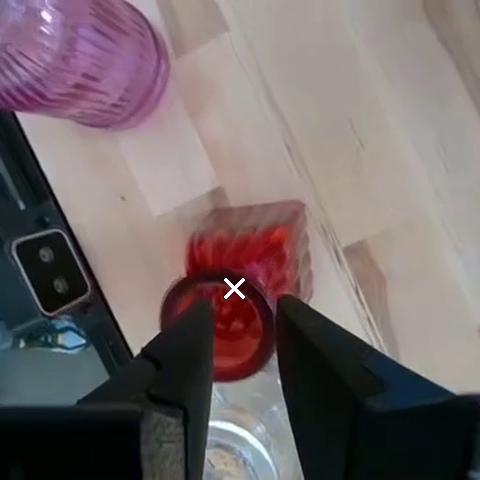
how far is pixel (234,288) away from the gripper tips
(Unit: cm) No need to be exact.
2 centimetres

